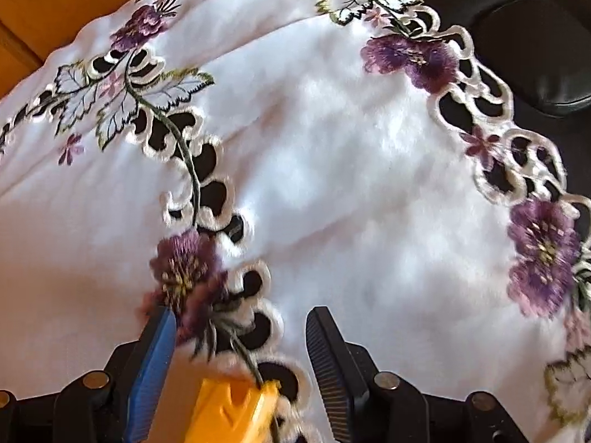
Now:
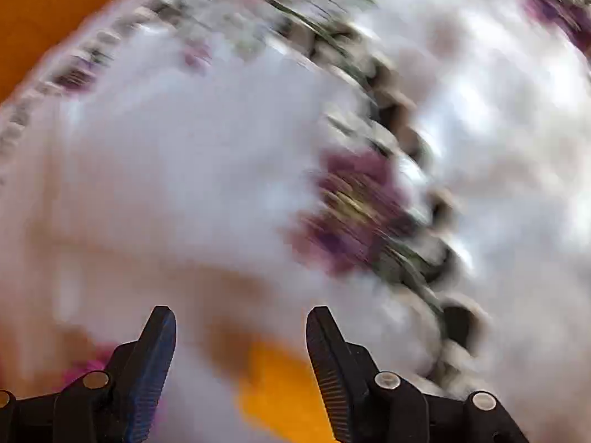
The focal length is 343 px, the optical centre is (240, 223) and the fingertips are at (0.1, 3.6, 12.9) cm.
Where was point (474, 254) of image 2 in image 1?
[289, 317]
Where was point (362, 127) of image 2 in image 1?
[189, 210]
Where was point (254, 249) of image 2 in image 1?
[110, 327]
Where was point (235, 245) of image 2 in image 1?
[96, 324]
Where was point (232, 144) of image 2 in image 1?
[92, 233]
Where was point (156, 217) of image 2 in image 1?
[40, 299]
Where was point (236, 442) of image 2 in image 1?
out of view
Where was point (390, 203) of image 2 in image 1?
[211, 279]
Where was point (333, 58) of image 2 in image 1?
[171, 146]
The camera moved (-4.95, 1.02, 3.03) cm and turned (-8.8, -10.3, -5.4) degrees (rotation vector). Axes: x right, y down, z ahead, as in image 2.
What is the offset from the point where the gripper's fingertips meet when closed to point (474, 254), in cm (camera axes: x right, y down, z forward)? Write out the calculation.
Same point in image 1: (289, 317)
Lens distortion: too large to triangulate
Depth ≈ 11.4 cm
Right of the camera ≈ 9.4 cm
Down from the camera ≈ 1.2 cm
Offset = (right, down, depth) − fingertips = (9.4, 1.2, 11.4) − (0.1, 3.6, 12.9) = (9.3, -2.4, -1.5) cm
If I closed now, would that point be between the fingertips? no
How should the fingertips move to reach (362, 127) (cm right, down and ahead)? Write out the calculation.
Same point in image 1: (189, 210)
Lens distortion: too large to triangulate
Depth ≈ 15.0 cm
Right of the camera ≈ 5.8 cm
Down from the camera ≈ -4.5 cm
Offset = (right, down, depth) − fingertips = (5.8, -4.5, 15.0) − (0.1, 3.6, 12.9) = (5.7, -8.1, 2.1) cm
If I closed now, would that point be between the fingertips? no
